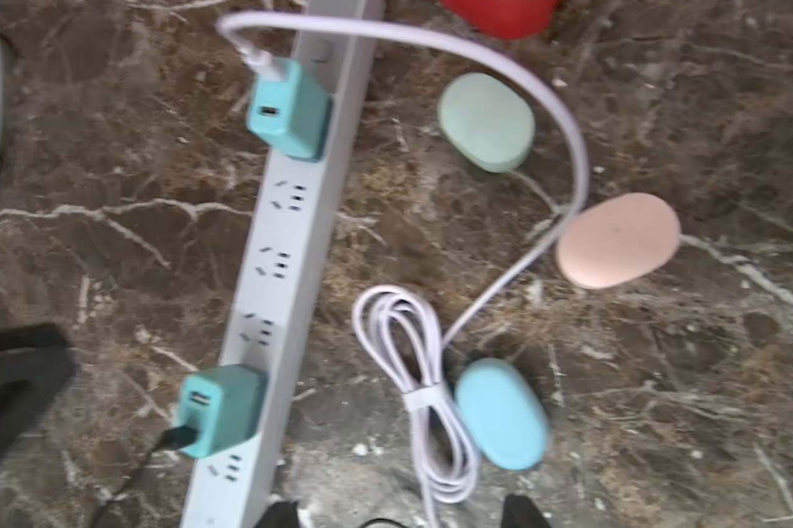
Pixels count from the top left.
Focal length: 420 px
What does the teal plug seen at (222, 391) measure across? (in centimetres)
4.6
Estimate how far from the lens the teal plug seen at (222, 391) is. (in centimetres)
22.3
